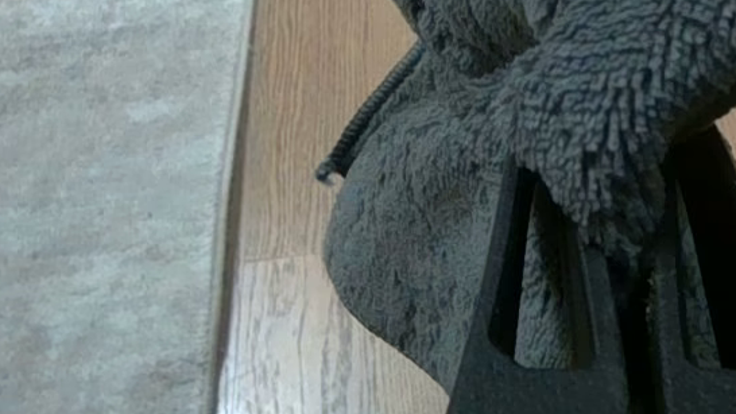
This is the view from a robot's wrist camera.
[request] Judge whether the point at (109, 225) lies more than 2200 millimetres away from the camera. Answer yes or no.
[reply] no
[request] What's the depth of the point at (41, 101) in this frame? Roughly is fine. Don't use digits.
[reply] one thousand fifty-one millimetres
[request] What's the depth to the point at (59, 31)? Roughly is fine. Don't use digits.
[reply] one thousand one hundred ten millimetres
